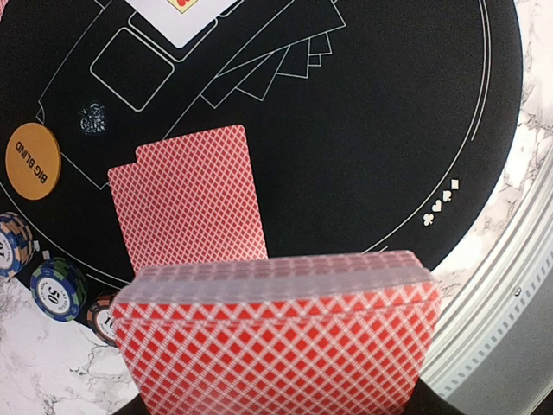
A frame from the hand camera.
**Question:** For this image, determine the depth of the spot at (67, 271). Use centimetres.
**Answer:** ~14.6 centimetres

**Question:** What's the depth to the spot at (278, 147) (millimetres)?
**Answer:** ~159 millimetres

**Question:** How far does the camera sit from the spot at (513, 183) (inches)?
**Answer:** ~7.6 inches

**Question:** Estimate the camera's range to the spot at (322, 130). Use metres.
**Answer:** ~0.160 metres

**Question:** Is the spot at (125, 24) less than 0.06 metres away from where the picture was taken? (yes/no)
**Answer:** no

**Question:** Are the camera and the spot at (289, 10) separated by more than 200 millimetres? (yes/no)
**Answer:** no

